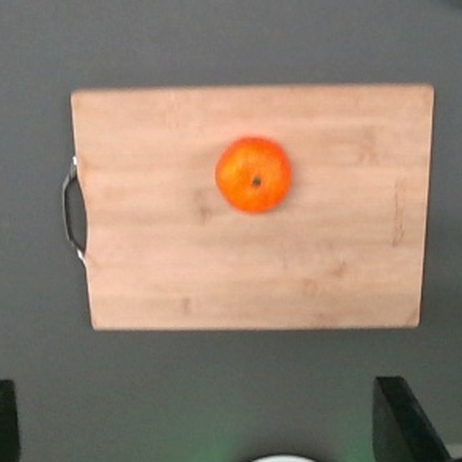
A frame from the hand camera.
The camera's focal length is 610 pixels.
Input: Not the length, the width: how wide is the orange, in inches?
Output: Roughly 2.6 in.
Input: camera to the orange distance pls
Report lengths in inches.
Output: Around 20.2 in.
